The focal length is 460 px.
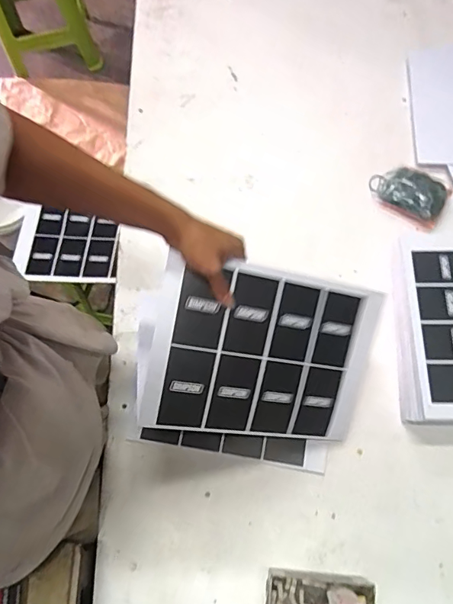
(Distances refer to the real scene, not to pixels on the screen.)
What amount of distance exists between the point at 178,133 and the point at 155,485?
0.713m

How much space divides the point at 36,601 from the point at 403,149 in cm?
98.8

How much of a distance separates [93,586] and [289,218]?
71.7 cm

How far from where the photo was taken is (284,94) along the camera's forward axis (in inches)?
41.50

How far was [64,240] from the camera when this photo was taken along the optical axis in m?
1.161

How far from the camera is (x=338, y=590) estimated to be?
56.7 centimetres

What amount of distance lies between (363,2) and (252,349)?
3.180 ft

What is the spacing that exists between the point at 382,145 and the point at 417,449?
2.009 ft

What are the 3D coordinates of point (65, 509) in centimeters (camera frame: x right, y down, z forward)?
(-18.5, 24.3, 52.0)

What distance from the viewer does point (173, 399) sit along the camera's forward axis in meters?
0.607

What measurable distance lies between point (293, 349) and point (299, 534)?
280 millimetres

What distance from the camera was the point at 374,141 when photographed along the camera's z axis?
96.8 cm

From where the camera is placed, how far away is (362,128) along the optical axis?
38.99 inches

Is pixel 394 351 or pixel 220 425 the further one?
pixel 394 351

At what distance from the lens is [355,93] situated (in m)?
1.031

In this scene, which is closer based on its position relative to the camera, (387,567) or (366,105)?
(387,567)

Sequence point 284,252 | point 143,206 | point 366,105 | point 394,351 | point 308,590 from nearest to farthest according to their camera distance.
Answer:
point 143,206
point 308,590
point 394,351
point 284,252
point 366,105

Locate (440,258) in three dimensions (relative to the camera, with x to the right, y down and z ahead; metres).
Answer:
(0.366, -0.067, 0.773)

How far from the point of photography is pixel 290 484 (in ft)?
2.237

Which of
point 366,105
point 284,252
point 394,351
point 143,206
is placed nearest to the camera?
point 143,206

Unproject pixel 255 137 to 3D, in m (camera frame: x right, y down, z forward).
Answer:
(0.067, -0.339, 1.013)

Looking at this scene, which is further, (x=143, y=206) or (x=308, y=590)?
(x=308, y=590)

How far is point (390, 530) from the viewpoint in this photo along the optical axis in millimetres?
646
